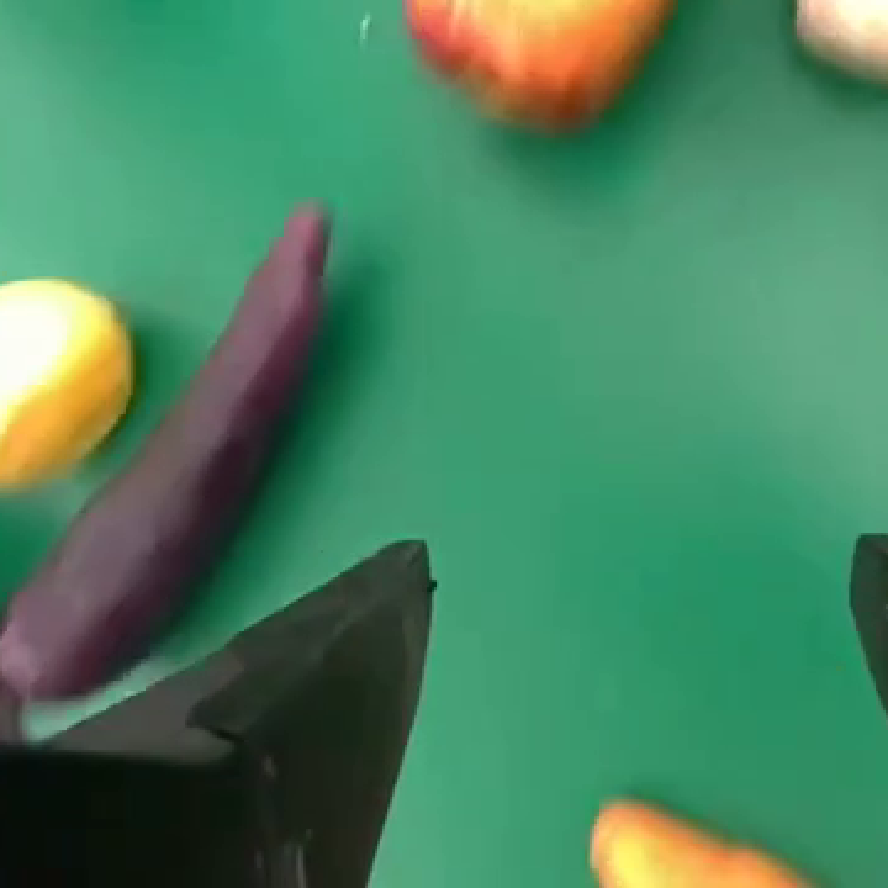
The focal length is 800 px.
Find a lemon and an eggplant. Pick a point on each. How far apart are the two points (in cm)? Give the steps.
Lemon: pixel (13, 395), depth ≈ 22.8 cm
Eggplant: pixel (112, 583), depth ≈ 23.0 cm
Offset across the image ≈ 6.1 cm
Depth offset = 23.0 - 22.8 = 0.2 cm
Distance = sqrt(offset across the image^2 + depth offset^2) = sqrt(6.1^2 + 0.2^2) = 6.1 cm
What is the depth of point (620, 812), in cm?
21.9
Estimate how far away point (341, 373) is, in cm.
25.6
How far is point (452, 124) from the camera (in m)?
0.255
